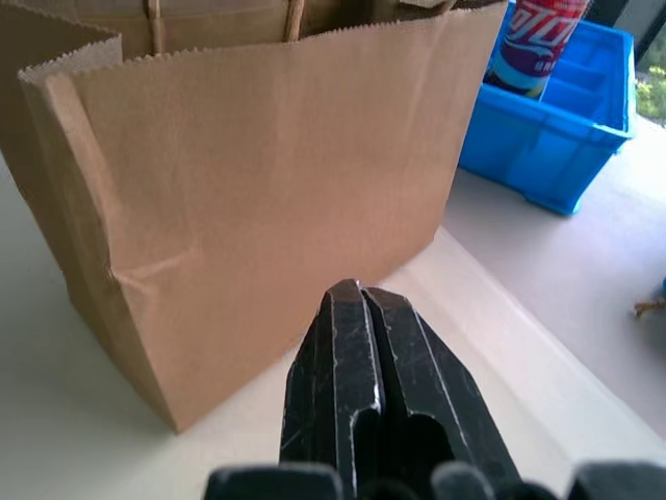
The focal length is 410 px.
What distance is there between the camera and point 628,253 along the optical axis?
344 millimetres

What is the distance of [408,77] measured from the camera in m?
0.172

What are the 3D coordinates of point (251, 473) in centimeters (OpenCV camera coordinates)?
(-0.9, 2.6, 4.8)

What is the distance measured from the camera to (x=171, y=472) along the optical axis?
0.576 feet

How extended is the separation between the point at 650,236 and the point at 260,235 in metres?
0.381

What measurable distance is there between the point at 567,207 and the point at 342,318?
0.360 metres

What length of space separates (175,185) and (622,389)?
0.276 meters

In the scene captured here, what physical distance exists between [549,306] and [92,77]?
29.6 centimetres

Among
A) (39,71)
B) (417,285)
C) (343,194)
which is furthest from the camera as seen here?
(417,285)

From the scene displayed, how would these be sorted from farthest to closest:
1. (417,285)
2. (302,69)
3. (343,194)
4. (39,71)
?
(417,285) → (343,194) → (302,69) → (39,71)

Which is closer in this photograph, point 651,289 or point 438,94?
point 438,94

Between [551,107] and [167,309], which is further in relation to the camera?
[551,107]

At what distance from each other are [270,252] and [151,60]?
0.279ft

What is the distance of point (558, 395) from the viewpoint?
0.235m

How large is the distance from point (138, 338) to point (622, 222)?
0.418 m

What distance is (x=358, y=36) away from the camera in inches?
5.48

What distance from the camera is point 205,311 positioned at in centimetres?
15.2

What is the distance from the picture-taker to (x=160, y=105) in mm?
101

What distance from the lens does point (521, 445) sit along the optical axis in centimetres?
20.9

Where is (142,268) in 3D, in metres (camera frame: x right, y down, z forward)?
(-0.055, 0.005, 0.121)

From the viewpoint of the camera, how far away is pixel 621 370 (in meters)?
0.254

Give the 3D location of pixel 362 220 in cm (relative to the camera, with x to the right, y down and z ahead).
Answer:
(1.8, -1.5, 20.7)
